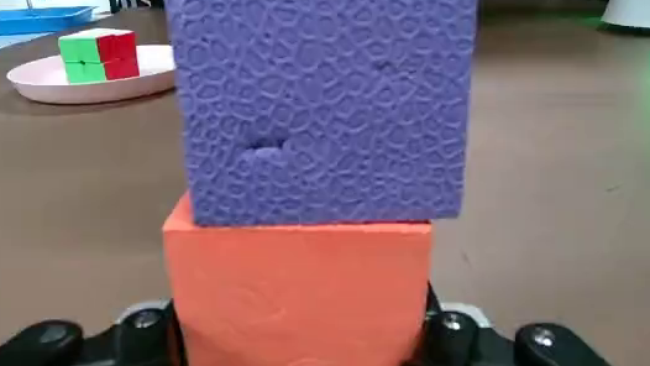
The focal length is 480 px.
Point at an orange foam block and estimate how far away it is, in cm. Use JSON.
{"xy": [300, 314], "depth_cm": 10.2}
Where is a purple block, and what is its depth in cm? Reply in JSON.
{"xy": [325, 47], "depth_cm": 8.5}
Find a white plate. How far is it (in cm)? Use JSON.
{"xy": [29, 82], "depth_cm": 46.1}
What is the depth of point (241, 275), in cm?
9.9
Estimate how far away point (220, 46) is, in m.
0.085
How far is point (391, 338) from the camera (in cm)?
10.5
